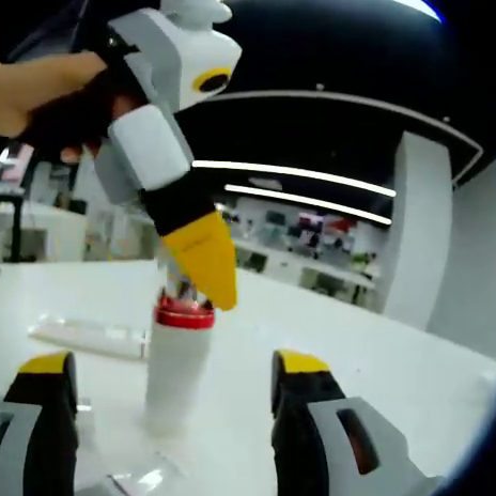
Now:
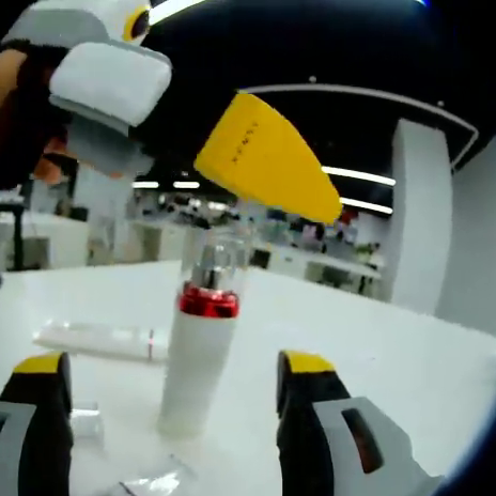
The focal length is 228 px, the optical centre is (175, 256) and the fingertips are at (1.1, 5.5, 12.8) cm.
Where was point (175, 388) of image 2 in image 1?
[157, 390]
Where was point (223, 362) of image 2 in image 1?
[202, 369]
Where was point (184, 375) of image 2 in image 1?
[165, 378]
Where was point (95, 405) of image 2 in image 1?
[87, 401]
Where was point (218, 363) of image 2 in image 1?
[197, 369]
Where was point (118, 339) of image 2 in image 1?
[112, 338]
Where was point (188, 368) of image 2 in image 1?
[169, 372]
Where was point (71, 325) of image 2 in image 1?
[66, 321]
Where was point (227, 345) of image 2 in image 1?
[205, 353]
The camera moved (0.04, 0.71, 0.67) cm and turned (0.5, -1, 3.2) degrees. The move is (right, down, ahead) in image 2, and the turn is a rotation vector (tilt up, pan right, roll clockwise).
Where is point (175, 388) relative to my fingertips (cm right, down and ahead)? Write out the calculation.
Match in image 1: (157, 390)
Lens distortion: too large to triangulate
Estimated depth ~ 14.0 cm
Right of the camera ~ 0.0 cm
Down from the camera ~ 9.3 cm
Offset = (right, down, depth) - fingertips = (0.0, 9.3, 14.0) - (1.1, 5.5, 12.8) = (-1.1, 3.8, 1.2) cm
Between the fingers? no
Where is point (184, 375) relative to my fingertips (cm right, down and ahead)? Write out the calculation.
Match in image 1: (165, 378)
Lens distortion: too large to triangulate
Estimated depth ~ 13.5 cm
Right of the camera ~ 0.6 cm
Down from the camera ~ 7.9 cm
Offset = (right, down, depth) - fingertips = (0.6, 7.9, 13.5) - (1.1, 5.5, 12.8) = (-0.5, 2.4, 0.7) cm
Between the fingers? no
